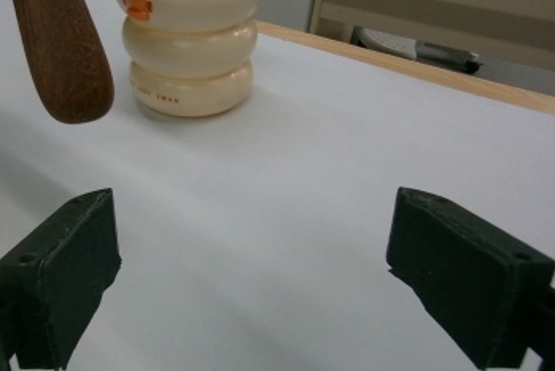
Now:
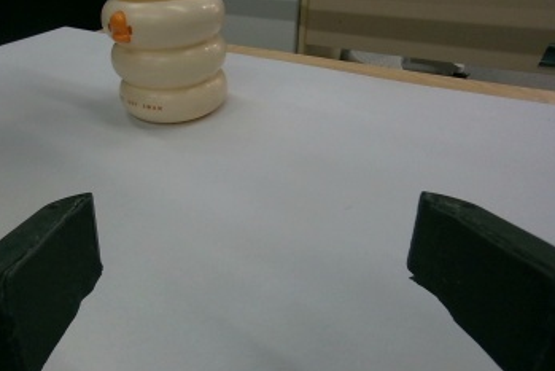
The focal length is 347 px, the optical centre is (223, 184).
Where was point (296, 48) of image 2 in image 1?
[309, 24]
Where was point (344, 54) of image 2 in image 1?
[356, 32]
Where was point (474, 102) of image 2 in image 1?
[525, 119]
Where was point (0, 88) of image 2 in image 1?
out of view
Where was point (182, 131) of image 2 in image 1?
[199, 127]
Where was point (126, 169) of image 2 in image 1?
[136, 173]
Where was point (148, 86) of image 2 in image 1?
[165, 74]
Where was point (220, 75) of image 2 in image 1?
[246, 66]
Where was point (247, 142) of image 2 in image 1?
[274, 149]
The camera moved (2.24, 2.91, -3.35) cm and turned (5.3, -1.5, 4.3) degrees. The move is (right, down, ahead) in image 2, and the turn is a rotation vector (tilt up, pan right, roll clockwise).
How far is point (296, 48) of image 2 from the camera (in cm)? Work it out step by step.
Same point in image 1: (309, 24)
Lens distortion: small
Corrected for the turn = (309, 24) rotated by (-5.3, 1.5, -4.3) degrees = (305, 55)
Parallax in x = 305 − 296 = 9 px, too small to triangulate
Estimated depth ≈ 147.0 cm
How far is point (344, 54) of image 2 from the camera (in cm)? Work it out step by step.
Same point in image 1: (356, 32)
Lens distortion: small
Corrected for the turn = (356, 32) rotated by (-5.3, 1.5, -4.3) degrees = (351, 58)
Parallax in x = 351 − 344 = 7 px, too small to triangulate
Estimated depth ≈ 185.9 cm
